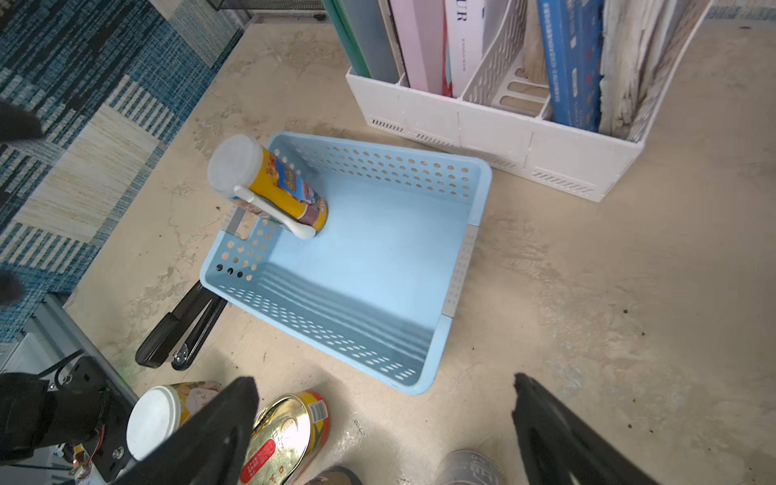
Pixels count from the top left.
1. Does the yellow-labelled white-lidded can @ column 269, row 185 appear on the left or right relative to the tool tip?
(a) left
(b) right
a
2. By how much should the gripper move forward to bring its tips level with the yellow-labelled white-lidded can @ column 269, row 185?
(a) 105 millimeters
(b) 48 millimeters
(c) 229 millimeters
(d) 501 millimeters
c
